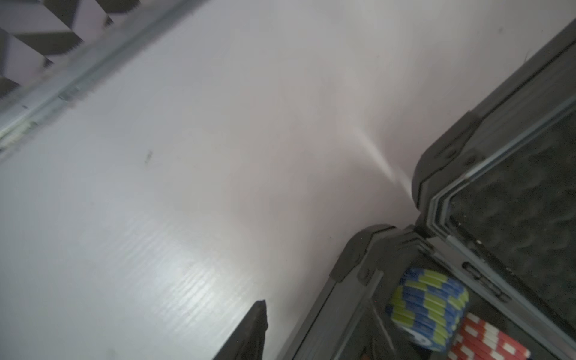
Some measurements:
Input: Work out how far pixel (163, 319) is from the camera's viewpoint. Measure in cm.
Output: 13.4
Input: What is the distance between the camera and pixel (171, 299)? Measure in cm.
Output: 13.5
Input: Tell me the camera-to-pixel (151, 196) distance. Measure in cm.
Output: 13.6
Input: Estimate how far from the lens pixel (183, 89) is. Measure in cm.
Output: 14.3
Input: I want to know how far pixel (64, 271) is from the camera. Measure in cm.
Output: 12.4
